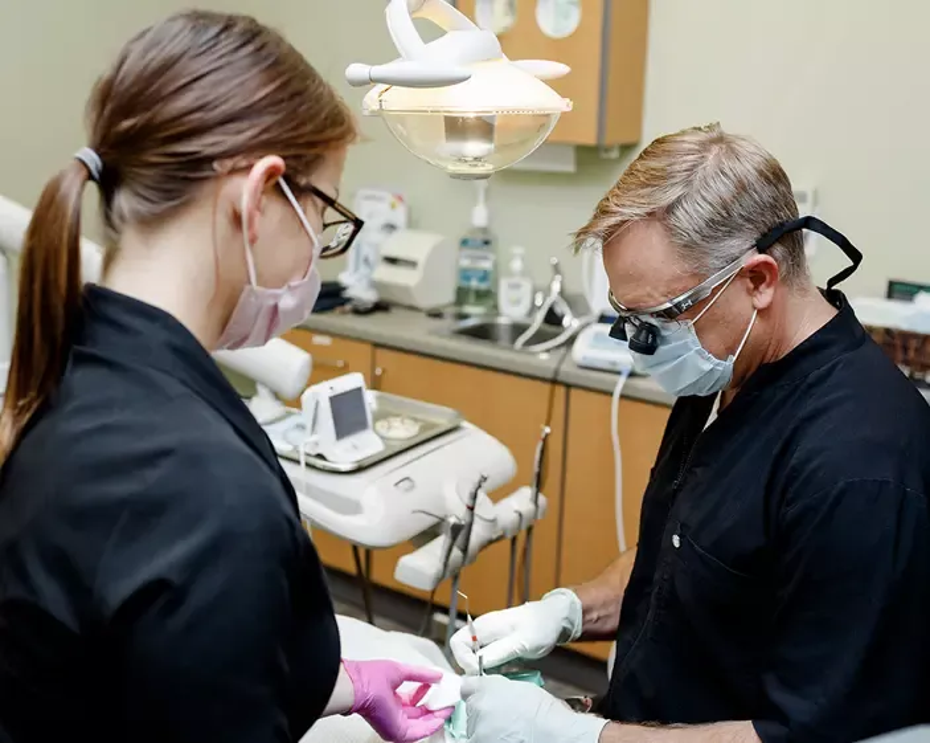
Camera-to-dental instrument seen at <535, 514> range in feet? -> 6.3
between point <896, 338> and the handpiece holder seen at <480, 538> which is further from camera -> point <896, 338>
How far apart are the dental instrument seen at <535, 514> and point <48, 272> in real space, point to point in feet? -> 2.8
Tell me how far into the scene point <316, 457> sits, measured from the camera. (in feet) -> 6.3
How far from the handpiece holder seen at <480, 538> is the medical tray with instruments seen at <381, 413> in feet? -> 1.0
